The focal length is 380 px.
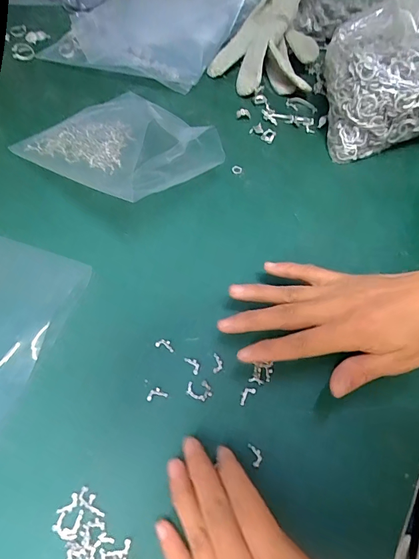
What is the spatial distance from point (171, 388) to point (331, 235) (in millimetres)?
200

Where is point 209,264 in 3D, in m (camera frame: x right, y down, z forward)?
(0.000, -0.014, 0.330)

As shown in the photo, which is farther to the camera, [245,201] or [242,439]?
[245,201]

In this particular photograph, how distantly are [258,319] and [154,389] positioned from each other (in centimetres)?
8.8

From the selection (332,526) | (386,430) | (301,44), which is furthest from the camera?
(301,44)

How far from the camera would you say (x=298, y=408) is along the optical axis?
26.5 centimetres

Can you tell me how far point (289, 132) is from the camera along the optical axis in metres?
0.411

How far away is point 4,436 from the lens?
0.815ft

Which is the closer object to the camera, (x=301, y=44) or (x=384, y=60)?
(x=384, y=60)

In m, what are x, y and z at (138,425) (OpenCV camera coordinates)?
(-0.048, 0.098, 0.256)

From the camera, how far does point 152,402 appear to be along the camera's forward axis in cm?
26.4

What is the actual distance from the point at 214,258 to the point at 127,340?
0.341ft

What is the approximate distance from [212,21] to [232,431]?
1.542ft

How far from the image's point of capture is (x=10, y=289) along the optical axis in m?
0.300

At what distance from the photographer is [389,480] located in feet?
0.809

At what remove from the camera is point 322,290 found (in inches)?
10.66

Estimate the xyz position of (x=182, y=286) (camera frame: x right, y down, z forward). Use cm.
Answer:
(-2.3, 0.5, 31.6)

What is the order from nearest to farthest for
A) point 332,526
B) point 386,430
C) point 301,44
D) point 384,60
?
point 332,526 < point 386,430 < point 384,60 < point 301,44

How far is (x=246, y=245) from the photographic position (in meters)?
0.343

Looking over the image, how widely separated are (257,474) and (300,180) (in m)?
0.270

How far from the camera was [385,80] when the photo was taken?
13.57 inches

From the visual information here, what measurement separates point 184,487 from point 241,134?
0.335 meters

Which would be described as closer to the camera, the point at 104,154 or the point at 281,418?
the point at 281,418
